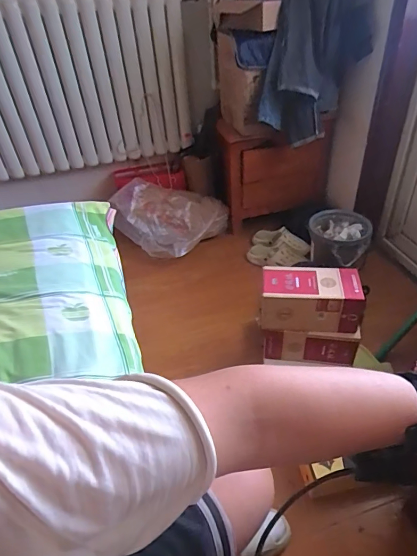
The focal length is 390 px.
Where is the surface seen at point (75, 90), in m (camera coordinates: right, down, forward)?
(-0.539, -0.759, 1.673)

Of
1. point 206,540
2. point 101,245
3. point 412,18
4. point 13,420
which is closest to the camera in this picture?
point 13,420

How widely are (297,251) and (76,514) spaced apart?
1.62 metres

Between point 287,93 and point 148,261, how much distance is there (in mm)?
866

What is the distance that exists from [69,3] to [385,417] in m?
1.61

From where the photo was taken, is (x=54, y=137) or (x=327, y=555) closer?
(x=327, y=555)

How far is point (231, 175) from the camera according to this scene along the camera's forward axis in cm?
184.7

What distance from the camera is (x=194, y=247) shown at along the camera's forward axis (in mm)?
1795

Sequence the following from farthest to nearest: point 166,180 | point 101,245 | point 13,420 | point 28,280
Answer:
point 166,180 > point 101,245 > point 28,280 > point 13,420

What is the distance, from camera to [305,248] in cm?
178.9

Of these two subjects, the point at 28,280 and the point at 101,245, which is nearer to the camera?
the point at 28,280

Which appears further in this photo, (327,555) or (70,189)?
(70,189)

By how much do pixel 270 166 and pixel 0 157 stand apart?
1135 mm

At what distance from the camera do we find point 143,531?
26.3 centimetres

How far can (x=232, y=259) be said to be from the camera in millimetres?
1791

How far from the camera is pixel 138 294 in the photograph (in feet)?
5.41

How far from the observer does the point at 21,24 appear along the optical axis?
149.4cm

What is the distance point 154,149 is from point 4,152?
2.055 feet

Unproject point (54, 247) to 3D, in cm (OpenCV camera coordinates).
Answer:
(-44.5, -8.6, 117.2)

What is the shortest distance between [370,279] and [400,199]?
0.39 metres

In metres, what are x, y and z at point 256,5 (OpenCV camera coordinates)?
(0.165, -0.915, 1.367)

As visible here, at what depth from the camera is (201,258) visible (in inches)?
70.81

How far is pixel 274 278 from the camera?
1.12 meters
